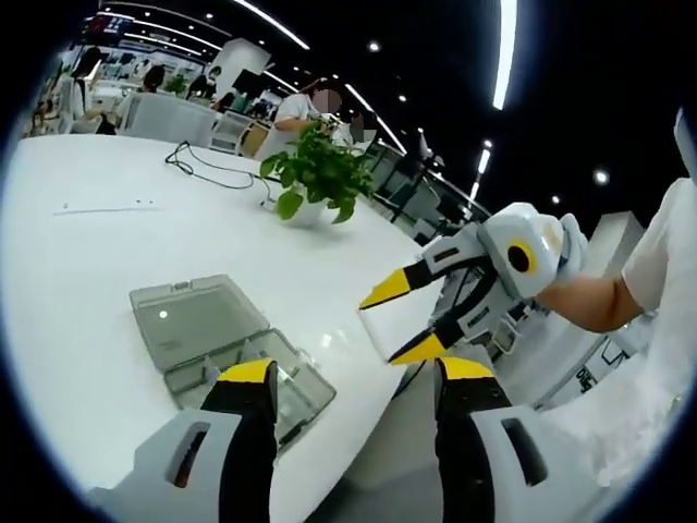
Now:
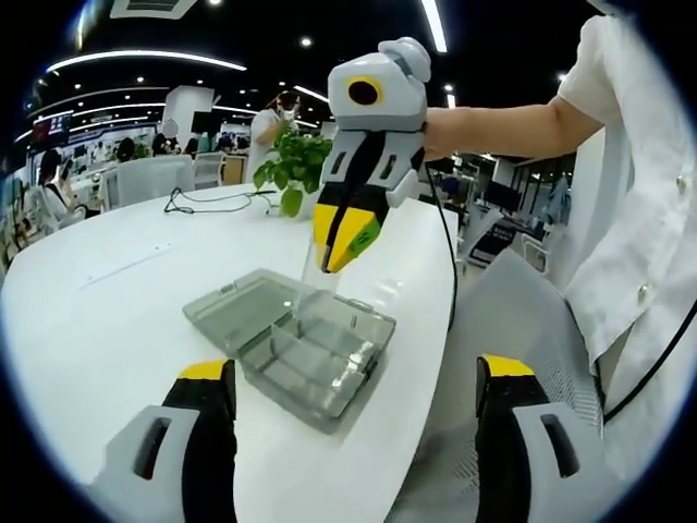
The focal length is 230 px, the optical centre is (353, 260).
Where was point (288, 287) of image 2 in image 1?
[243, 306]
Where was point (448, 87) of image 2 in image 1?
[487, 143]
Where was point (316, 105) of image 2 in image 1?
[357, 108]
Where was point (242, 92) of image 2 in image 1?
[295, 68]
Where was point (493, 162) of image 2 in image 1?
hidden
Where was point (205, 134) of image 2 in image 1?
[244, 94]
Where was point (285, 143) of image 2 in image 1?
[308, 141]
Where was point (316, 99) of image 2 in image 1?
[360, 105]
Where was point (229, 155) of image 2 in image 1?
[258, 123]
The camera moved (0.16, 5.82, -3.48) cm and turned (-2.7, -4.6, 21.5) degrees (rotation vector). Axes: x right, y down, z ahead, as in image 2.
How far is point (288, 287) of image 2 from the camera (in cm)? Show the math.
In image 1: (243, 306)
Lens distortion: too large to triangulate
Estimated depth ≈ 33.7 cm
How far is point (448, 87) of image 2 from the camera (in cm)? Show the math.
In image 1: (487, 143)
Lens distortion: too large to triangulate
Estimated depth ≈ 313.3 cm
